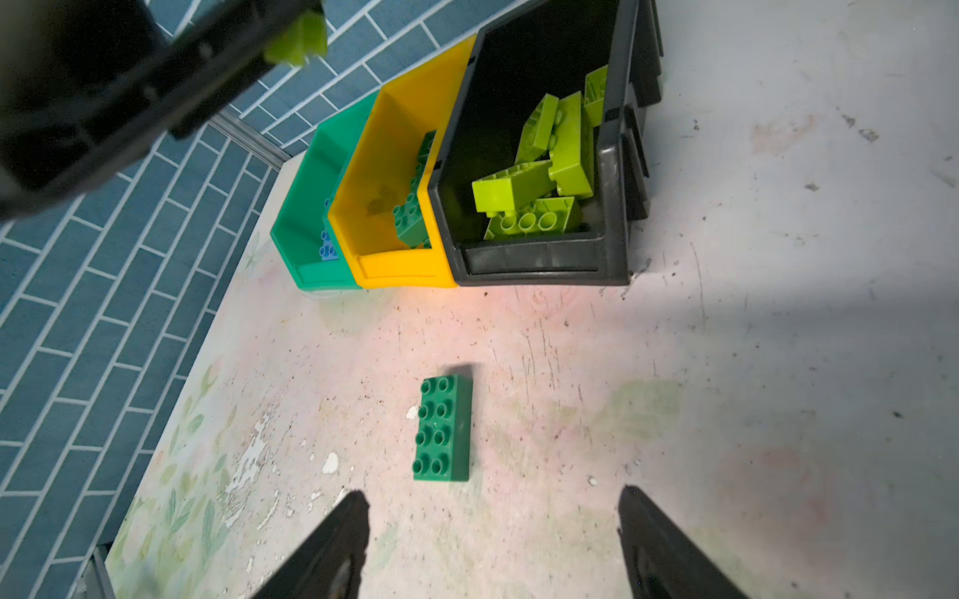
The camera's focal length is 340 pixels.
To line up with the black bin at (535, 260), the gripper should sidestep right.
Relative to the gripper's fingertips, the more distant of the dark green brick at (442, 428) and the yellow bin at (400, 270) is the yellow bin.
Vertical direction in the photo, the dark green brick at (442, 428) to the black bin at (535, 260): up.
